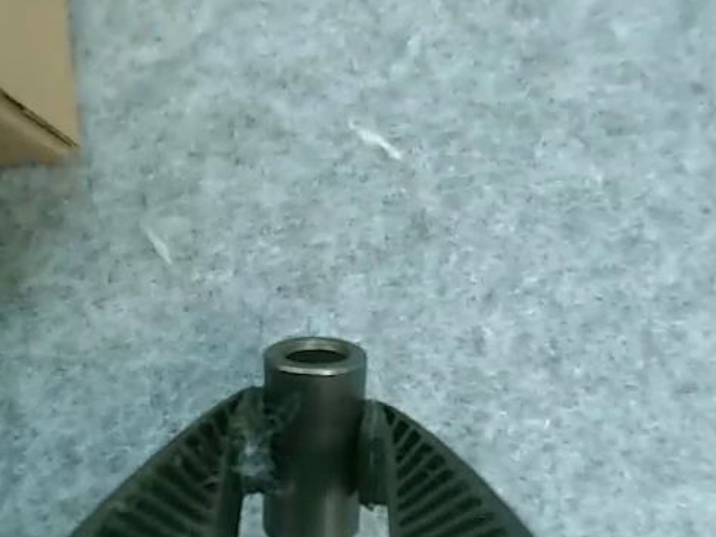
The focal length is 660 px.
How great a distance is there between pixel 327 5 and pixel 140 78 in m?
0.049

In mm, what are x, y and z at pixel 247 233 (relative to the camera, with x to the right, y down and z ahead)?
(-26, -8, 156)

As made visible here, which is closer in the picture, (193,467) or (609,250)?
(193,467)

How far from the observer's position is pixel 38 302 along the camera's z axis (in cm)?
15.6

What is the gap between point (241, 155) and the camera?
0.159 m

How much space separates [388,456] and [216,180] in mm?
82

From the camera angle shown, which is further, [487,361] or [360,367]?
[487,361]

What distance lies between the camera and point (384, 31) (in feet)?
0.529

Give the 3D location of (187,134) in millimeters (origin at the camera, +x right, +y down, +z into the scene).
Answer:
(-41, -32, 160)

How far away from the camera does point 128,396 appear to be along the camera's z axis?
0.499 feet

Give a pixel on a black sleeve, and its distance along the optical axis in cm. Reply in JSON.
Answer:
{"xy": [315, 378], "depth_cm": 11.1}

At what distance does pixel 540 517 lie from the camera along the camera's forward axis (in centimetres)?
14.4

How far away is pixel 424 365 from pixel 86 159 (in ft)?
0.310

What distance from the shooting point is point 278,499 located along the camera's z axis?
11.5 centimetres

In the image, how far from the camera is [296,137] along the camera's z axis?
15.9 centimetres

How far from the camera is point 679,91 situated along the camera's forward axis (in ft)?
0.510

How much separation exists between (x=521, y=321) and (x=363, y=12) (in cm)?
8.2
